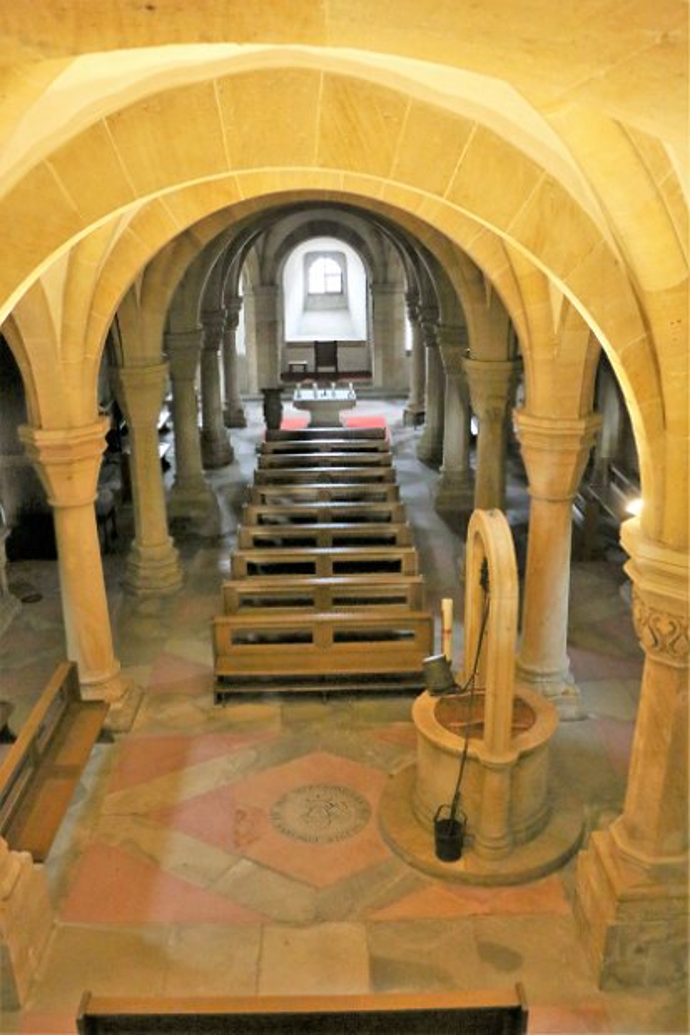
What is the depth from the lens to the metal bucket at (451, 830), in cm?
591.4
